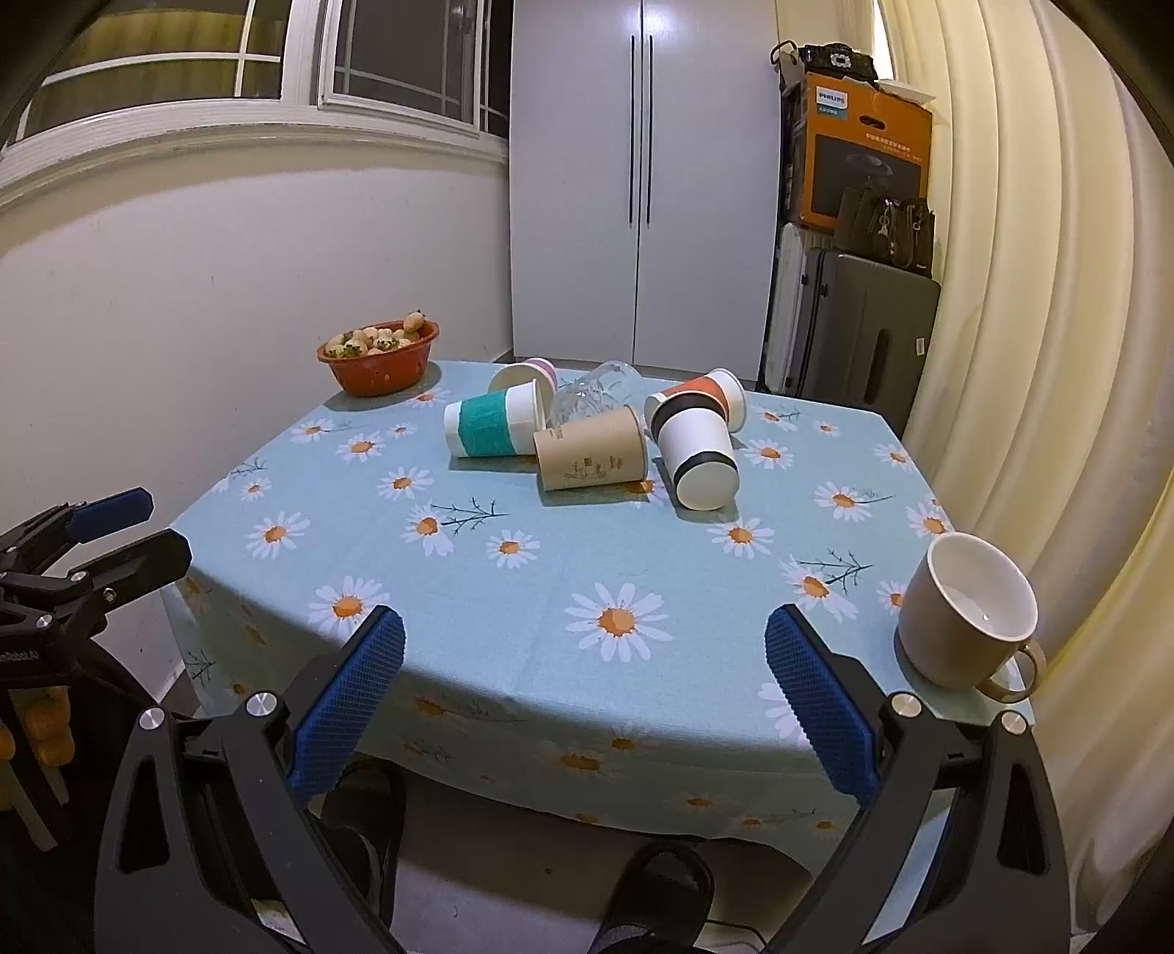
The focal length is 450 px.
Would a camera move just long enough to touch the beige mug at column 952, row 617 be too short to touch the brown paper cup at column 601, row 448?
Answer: yes
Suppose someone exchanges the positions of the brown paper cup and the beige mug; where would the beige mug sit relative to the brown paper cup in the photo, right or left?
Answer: left
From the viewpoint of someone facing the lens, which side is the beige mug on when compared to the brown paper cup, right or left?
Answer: left
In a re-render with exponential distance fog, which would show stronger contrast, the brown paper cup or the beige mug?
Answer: the beige mug
